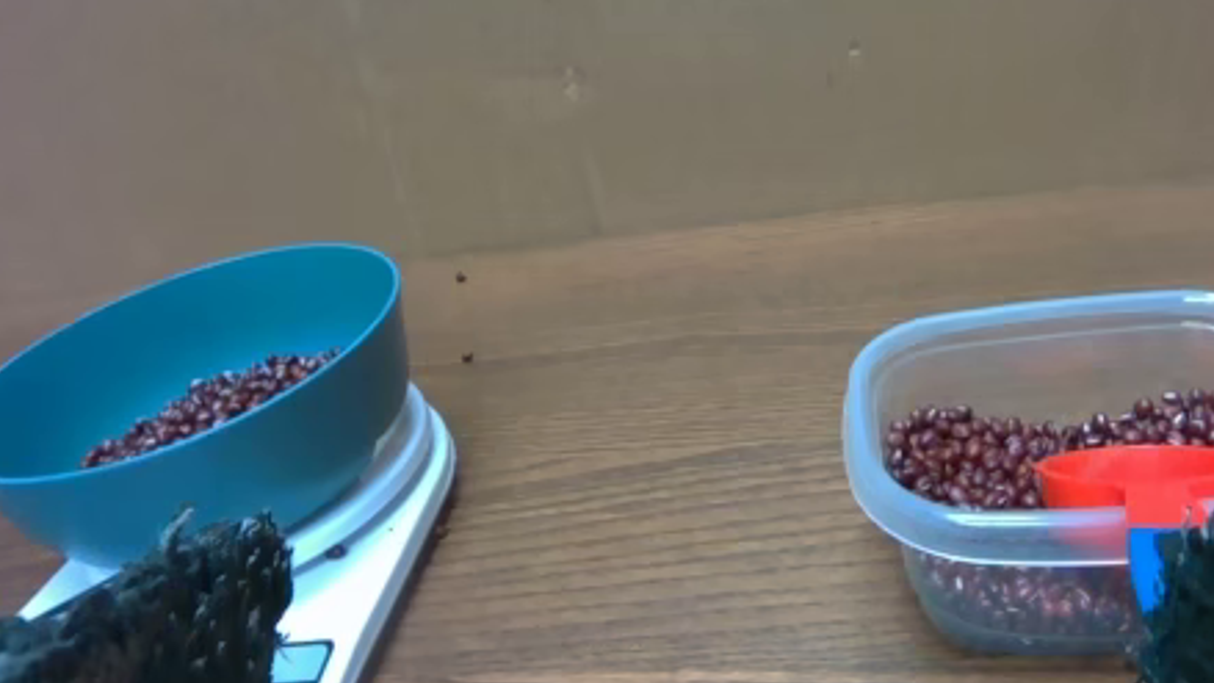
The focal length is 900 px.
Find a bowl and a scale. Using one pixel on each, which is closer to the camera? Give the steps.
Bowl: pixel (300, 300), depth ≈ 43.5 cm
Scale: pixel (360, 546), depth ≈ 35.1 cm
Depths: 35.1 < 43.5
Answer: scale
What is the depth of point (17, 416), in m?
0.359
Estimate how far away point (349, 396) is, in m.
0.332
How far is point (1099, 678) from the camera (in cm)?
27.7
